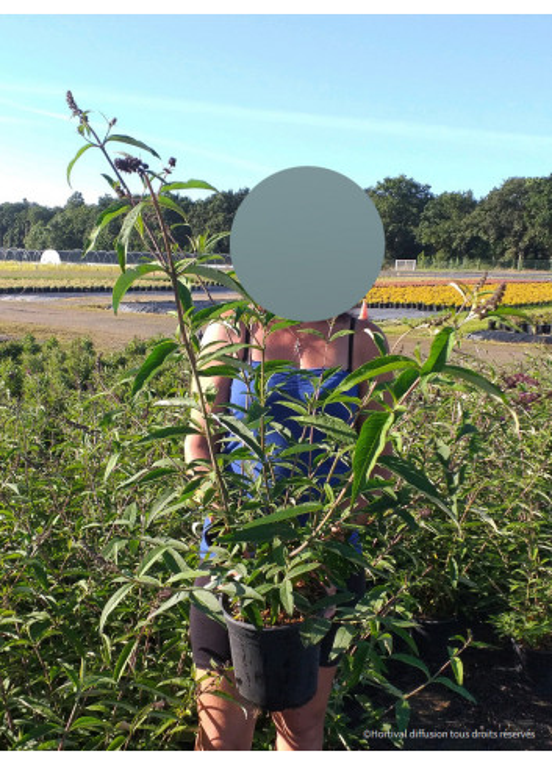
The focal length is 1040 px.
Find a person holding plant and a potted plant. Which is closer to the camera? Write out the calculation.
Person holding plant: pixel (210, 632), depth ≈ 249.6 cm
Potted plant: pixel (265, 510), depth ≈ 208.8 cm
Compare the depths: 208.8 < 249.6
Closer to the camera: potted plant
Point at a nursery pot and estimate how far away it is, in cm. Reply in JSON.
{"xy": [272, 664], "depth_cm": 201.7}
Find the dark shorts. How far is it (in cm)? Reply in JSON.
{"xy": [218, 634], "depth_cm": 249.2}
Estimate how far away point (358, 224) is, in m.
1.635
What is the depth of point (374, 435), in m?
1.624
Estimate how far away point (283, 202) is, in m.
1.615
